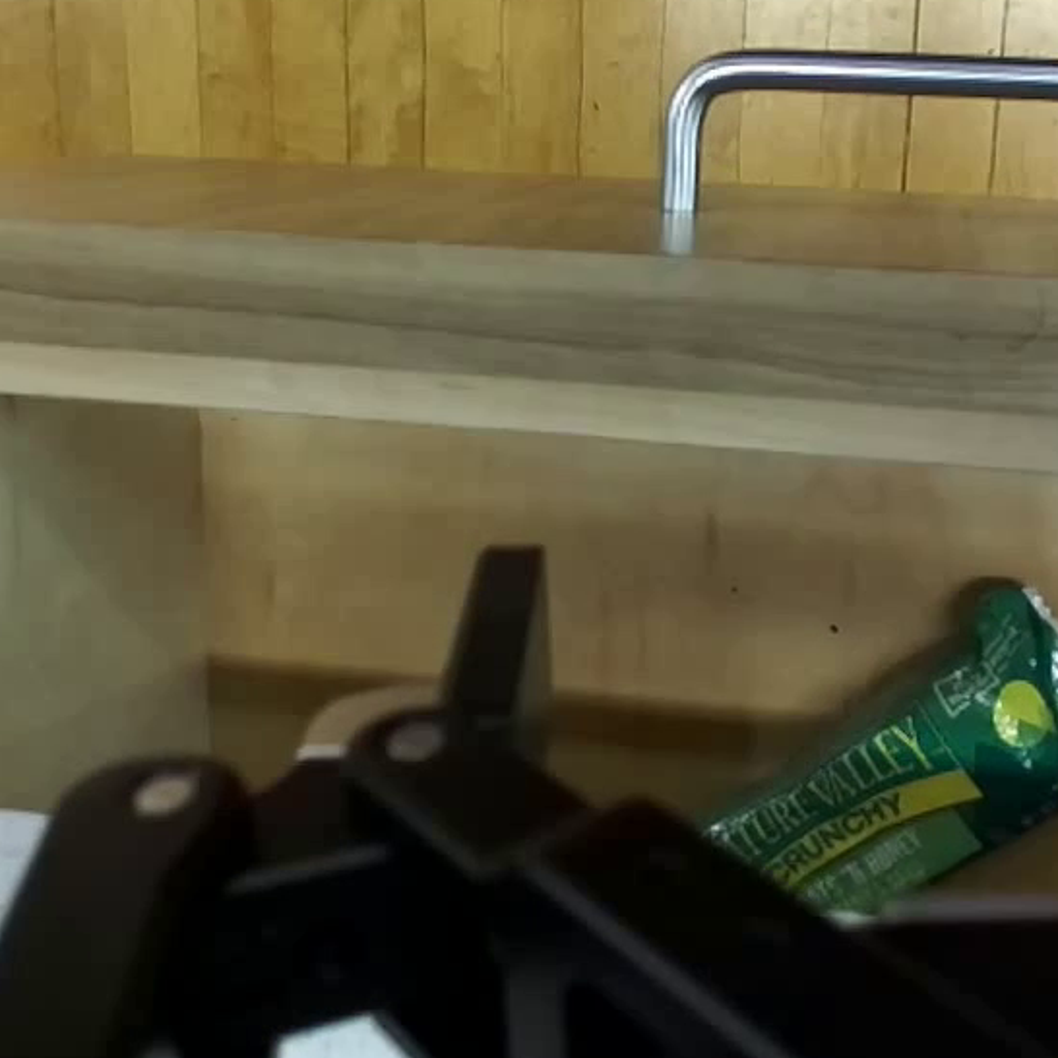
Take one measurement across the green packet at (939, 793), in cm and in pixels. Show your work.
Physical size ≈ 3.9 cm
Edge pixels: (865, 705), (987, 849)
Size in pixels = √((987 − 865)² + (849 − 705)²) = 189 px
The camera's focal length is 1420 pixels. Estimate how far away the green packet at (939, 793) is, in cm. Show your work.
Distance = focal length × physical size / size in pixels = 1420 × 3.9 / 189 = 29.3 cm
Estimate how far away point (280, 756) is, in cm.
35.8
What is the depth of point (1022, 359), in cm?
19.4
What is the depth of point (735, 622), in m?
0.333
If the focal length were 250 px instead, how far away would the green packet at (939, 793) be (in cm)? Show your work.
Distance = focal length × physical size / size in pixels = 250 × 3.9 / 189 = 5.2 cm
